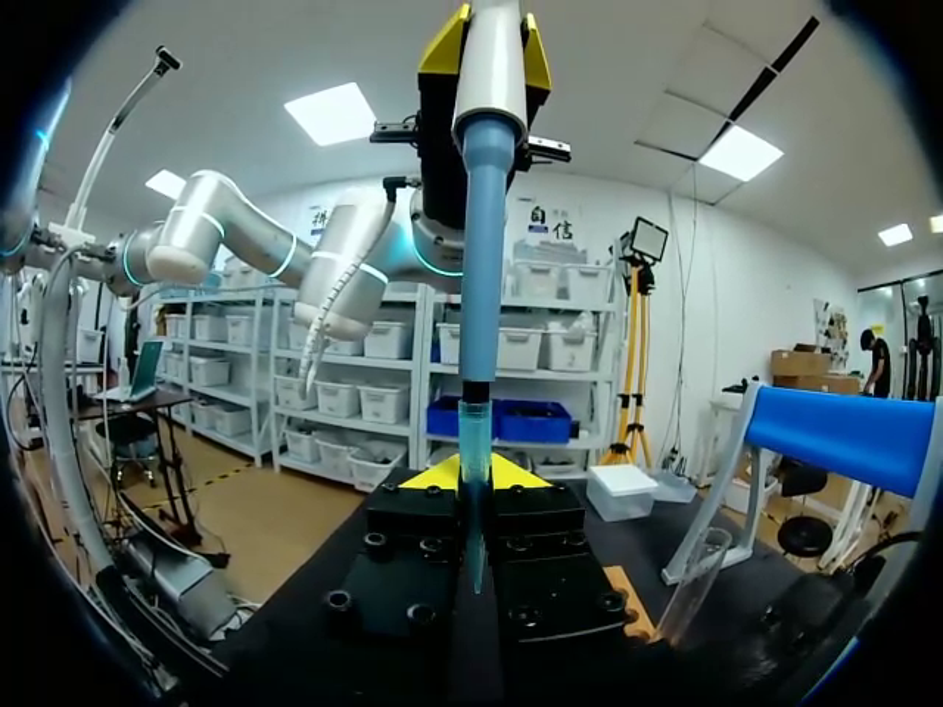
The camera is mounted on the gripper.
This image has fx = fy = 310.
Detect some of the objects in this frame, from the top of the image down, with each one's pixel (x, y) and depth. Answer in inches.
white storage bin: [538, 280], 71.9 in
white storage bin: [590, 285], 70.1 in
white storage bin: [448, 333], 69.9 in
white storage bin: [386, 339], 74.9 in
white storage bin: [517, 348], 67.8 in
white storage bin: [355, 348], 77.4 in
white storage bin: [573, 351], 67.6 in
white storage bin: [289, 389], 74.5 in
white storage bin: [339, 399], 74.6 in
white storage bin: [386, 405], 74.3 in
white storage bin: [232, 420], 81.0 in
blue plastic bin: [535, 421], 66.9 in
white storage bin: [302, 445], 76.3 in
white storage bin: [370, 463], 67.2 in
white storage bin: [618, 492], 17.8 in

